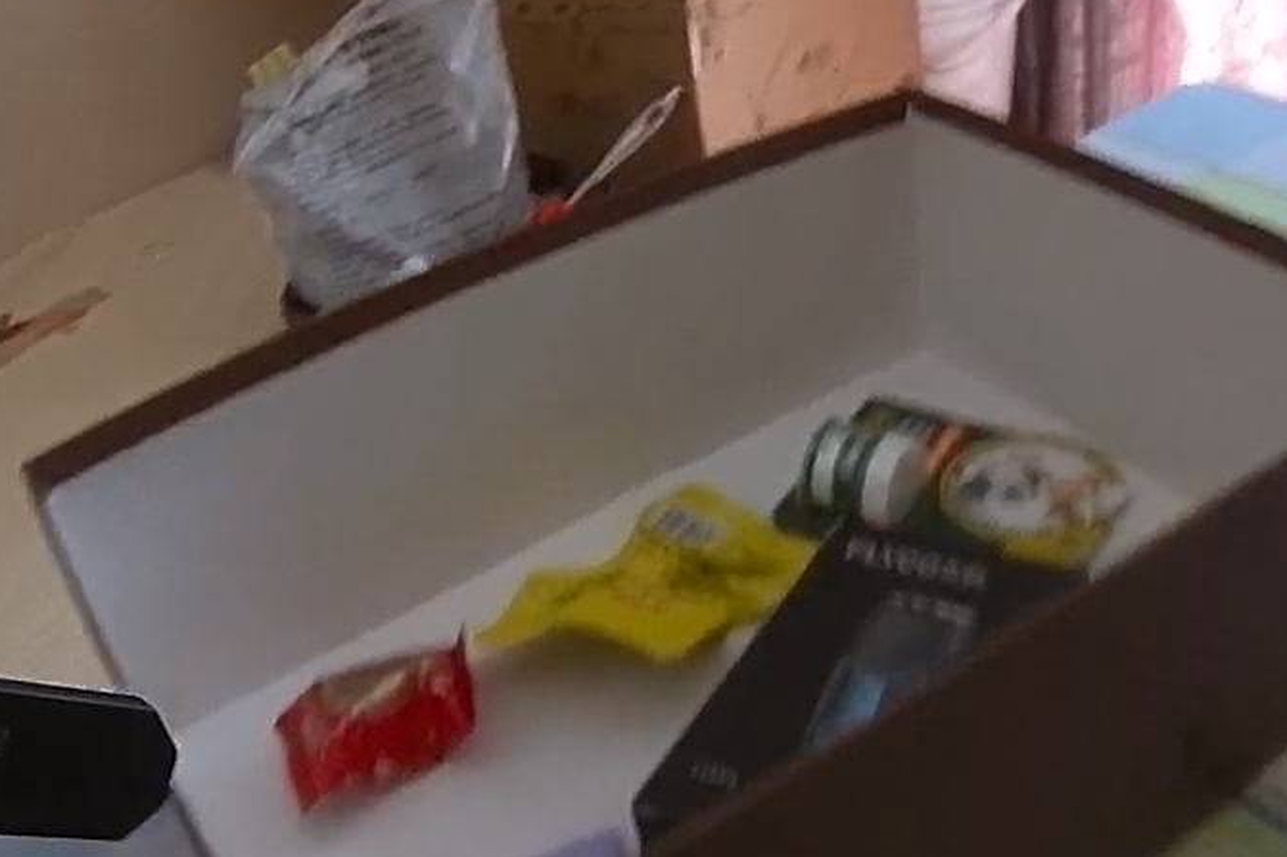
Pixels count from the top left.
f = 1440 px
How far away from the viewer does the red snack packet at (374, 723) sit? 40.3 centimetres.
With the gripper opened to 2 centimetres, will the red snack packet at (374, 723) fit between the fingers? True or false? False.
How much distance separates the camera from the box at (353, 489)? 43.7 centimetres.
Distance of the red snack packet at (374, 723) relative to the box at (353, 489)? 8.1 centimetres.
